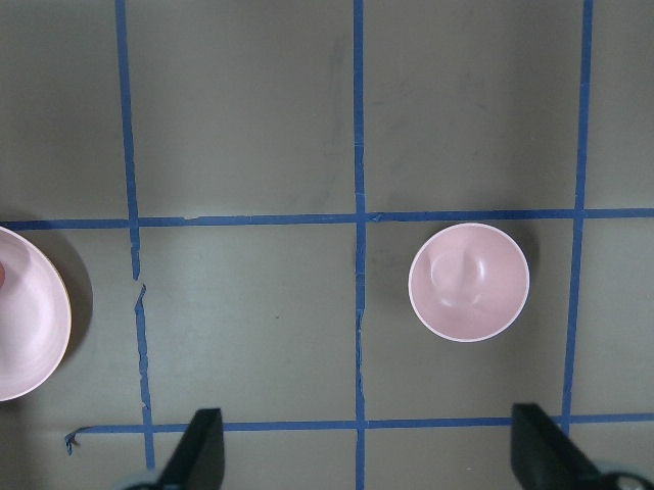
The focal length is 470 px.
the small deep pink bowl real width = 12 cm
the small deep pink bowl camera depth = 52 cm
